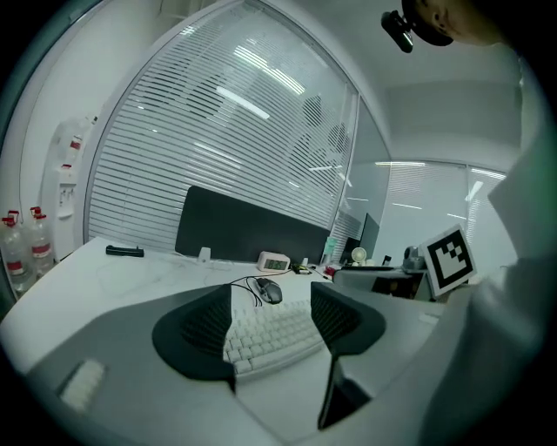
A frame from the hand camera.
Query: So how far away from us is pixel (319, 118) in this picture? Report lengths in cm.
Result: 68.2 cm
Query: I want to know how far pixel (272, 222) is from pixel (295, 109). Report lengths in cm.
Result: 61.8 cm
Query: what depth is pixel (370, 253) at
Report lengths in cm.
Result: 118.0 cm
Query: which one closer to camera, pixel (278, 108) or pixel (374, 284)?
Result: pixel (374, 284)
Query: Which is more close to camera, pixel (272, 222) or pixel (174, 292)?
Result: pixel (174, 292)
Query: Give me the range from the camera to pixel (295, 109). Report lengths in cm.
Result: 57.4 cm
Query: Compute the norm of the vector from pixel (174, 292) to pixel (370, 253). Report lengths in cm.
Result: 153.7 cm
